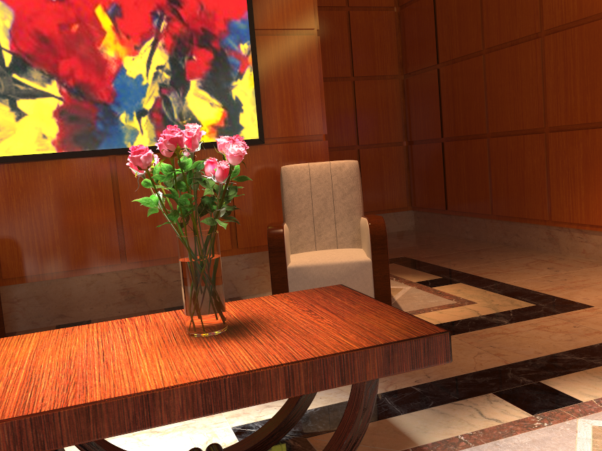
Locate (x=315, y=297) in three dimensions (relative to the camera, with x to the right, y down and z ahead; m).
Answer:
(0.05, 0.25, 2.07)

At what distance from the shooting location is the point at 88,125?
406cm

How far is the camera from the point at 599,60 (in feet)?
14.8

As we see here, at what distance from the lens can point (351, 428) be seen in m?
1.67

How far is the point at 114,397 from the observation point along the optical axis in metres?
1.31

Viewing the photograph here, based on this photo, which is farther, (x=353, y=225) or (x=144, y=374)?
(x=353, y=225)

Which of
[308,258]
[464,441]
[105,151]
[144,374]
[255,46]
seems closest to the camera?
[144,374]

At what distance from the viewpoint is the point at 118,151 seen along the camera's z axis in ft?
13.6

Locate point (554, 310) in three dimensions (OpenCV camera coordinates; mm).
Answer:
(1487, 497, 3561)

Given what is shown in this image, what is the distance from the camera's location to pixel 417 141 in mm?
7186

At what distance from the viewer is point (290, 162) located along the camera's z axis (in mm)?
4616

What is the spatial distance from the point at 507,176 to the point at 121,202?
3.52m

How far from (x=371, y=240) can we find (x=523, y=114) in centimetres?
250

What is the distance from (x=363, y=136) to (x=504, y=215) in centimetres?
207

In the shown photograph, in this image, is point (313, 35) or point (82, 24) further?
point (313, 35)

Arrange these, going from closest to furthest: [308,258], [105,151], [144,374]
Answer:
1. [144,374]
2. [308,258]
3. [105,151]

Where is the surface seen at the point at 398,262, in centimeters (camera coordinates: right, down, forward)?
(87, 33, 547)

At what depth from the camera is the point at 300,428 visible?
2.30 m

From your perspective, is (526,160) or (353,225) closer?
(353,225)

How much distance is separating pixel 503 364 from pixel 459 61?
166 inches

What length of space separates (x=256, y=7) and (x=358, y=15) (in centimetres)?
291

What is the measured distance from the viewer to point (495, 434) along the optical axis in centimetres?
212

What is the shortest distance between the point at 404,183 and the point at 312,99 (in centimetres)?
305
